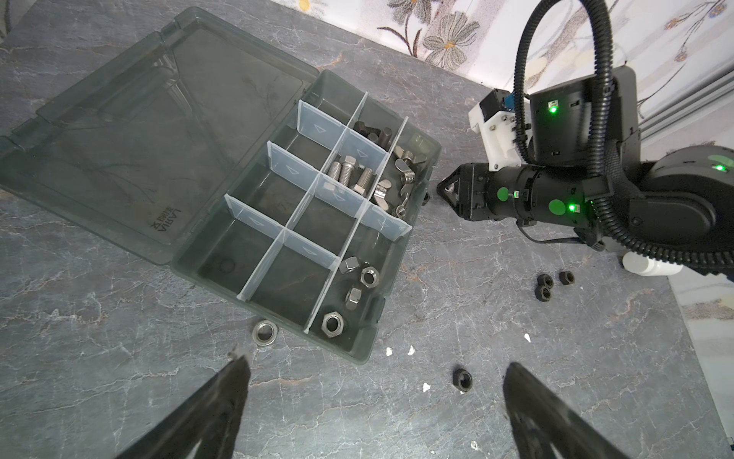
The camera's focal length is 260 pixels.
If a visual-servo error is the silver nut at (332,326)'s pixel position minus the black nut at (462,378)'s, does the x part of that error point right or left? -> left
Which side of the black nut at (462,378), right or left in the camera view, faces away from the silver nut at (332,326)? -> right
